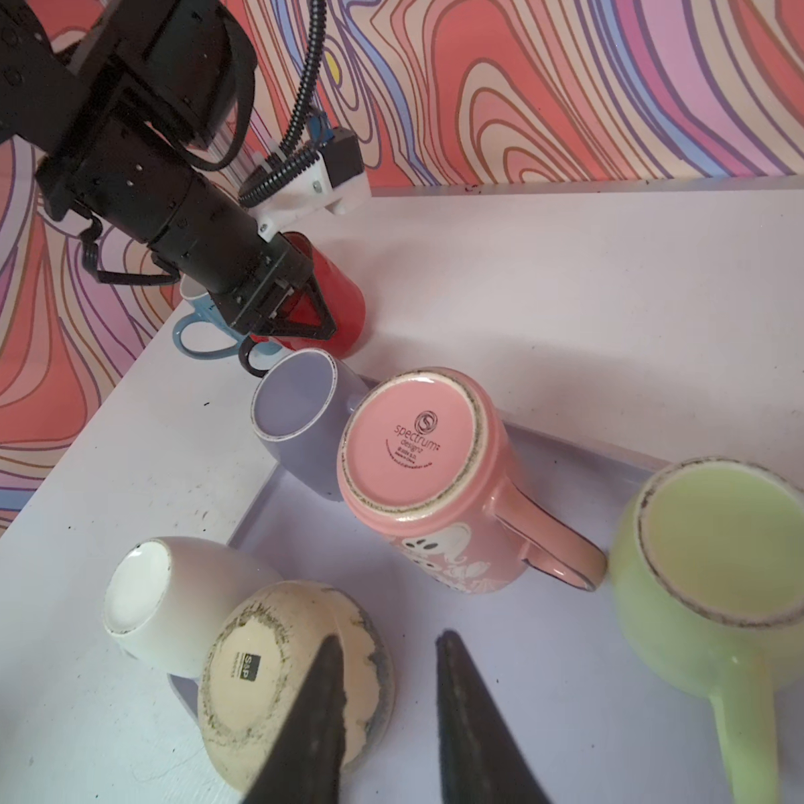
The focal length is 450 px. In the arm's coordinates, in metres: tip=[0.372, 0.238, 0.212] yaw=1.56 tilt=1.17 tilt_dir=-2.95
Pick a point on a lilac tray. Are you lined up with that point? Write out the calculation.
Lilac tray: at (566, 662)
Where the gripper would land if lowered straight down: (532, 723)
Gap right in the picture ≈ 0.024 m
Gap up in the picture ≈ 0.025 m
Picture right, in the arm's axes = (cos(yaw), sin(yaw)) = (cos(1.56), sin(1.56)) = (0.011, 1.000)
Picture up, in the arm's axes = (-sin(yaw), cos(yaw)) = (-1.000, 0.011)
Move = gap right · picture right + gap up · picture up = 0.024 · (0.011, 1.000) + 0.025 · (-1.000, 0.011) = (-0.025, 0.024) m
Goal = tip + move = (0.372, 0.238) + (-0.025, 0.024) = (0.347, 0.262) m
Distance to move = √((-0.025)² + 0.024²) = 0.035 m
Lined up (within 0.02 m)? 0.035 ≥ 0.02, so no
